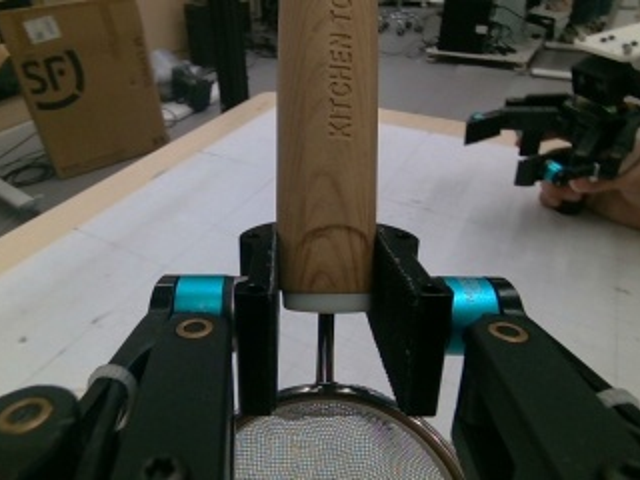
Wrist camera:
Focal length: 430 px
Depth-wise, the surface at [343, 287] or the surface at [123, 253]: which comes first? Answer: the surface at [343, 287]
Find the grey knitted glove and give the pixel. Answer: not in frame
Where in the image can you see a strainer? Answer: [329, 181]
